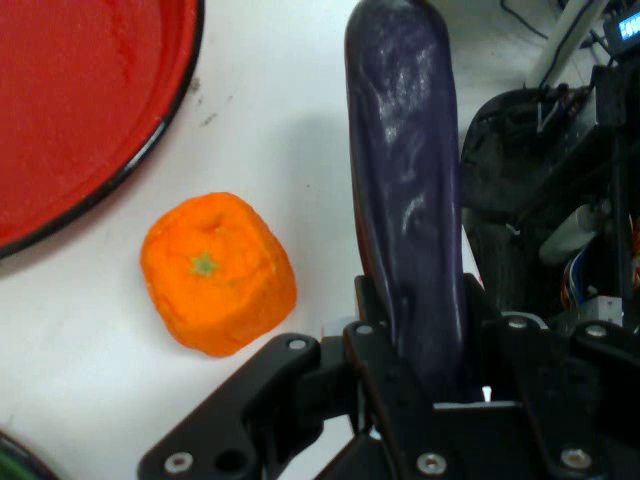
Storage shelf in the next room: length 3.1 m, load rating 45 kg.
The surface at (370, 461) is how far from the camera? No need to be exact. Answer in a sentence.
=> Measured from the camera, the surface at (370, 461) is 102mm away.
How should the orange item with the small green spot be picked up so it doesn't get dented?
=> Gently, with a light grip
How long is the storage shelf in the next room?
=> 3.1 m
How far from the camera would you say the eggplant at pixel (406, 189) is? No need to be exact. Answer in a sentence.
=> The eggplant at pixel (406, 189) lies at roughly 172mm from the camera.
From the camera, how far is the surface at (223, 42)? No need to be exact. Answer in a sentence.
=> The surface at (223, 42) lies at roughly 313mm from the camera.
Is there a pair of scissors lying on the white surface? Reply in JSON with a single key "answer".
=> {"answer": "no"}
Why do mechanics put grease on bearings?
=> Grease reduces friction and wear between the moving parts.
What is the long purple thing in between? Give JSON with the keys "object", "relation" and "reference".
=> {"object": "long purple thing", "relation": "between", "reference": "black gripper fingers"}
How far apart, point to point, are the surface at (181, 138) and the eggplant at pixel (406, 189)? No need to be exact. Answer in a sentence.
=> The segment joining the surface at (181, 138) and the eggplant at pixel (406, 189) has a length of 160mm.
